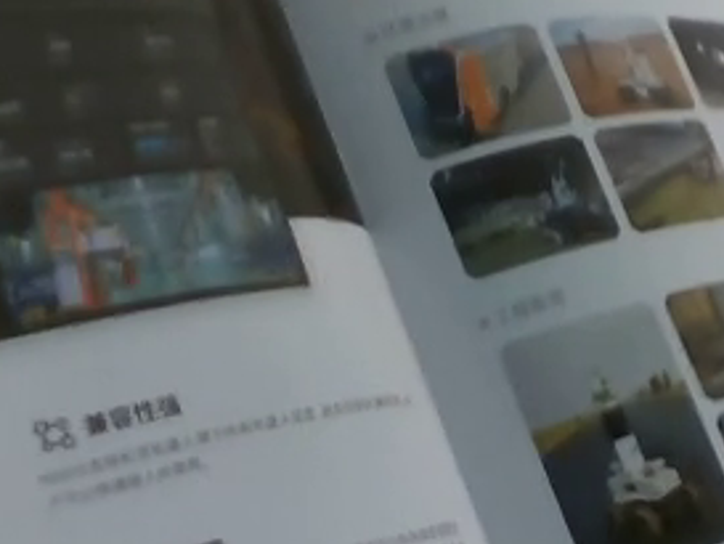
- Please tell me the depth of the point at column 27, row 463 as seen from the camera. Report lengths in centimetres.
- It's roughly 31.3 cm from the lens.
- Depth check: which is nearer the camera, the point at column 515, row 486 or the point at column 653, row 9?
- Should be the point at column 515, row 486.
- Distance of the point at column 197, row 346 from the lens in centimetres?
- It's about 34.4 cm away.
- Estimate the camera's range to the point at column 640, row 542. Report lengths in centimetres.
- The point at column 640, row 542 sits about 35.9 cm away.
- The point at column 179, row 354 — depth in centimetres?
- That's 34.2 cm.
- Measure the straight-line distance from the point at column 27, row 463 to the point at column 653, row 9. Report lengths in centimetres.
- Roughly 21.3 cm in a straight line.
